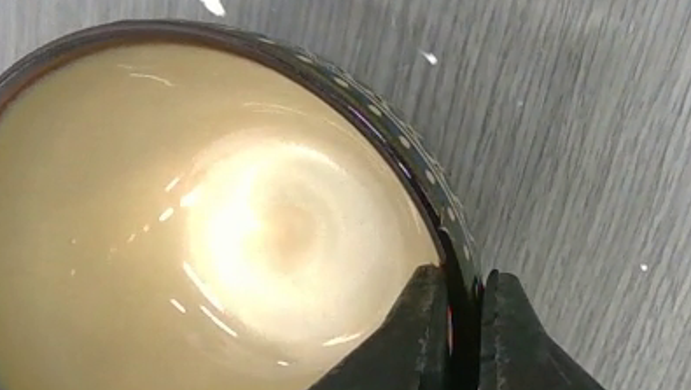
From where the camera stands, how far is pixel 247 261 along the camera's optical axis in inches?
7.31

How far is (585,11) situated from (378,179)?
6.8 cm

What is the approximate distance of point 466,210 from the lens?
0.663ft

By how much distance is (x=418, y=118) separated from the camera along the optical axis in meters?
0.200

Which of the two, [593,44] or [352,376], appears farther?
[593,44]

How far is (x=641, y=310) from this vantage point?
0.192 m

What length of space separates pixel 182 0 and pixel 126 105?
62 mm

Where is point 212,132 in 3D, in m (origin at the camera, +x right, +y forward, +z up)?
(-0.028, 0.173, 0.014)

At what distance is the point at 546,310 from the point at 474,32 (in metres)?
0.077

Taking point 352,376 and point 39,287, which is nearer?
point 352,376

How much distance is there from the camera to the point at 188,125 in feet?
0.562

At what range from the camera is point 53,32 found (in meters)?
0.234

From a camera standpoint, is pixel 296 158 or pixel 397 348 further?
pixel 296 158

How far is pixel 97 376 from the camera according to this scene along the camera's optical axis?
182 millimetres

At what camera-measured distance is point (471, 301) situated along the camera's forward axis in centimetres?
12.6

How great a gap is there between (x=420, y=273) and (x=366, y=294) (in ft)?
0.127

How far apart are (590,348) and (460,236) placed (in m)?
0.086

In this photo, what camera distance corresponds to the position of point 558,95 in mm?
185

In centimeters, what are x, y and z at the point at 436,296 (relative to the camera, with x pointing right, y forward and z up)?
(1.5, 12.5, -1.7)

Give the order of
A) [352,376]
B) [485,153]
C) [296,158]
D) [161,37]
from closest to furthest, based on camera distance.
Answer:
[352,376], [161,37], [296,158], [485,153]

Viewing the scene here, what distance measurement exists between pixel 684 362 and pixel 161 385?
0.436ft

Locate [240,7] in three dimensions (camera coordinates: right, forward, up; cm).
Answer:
(-2.7, 21.0, 5.0)

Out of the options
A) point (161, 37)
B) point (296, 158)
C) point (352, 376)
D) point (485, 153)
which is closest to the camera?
point (352, 376)
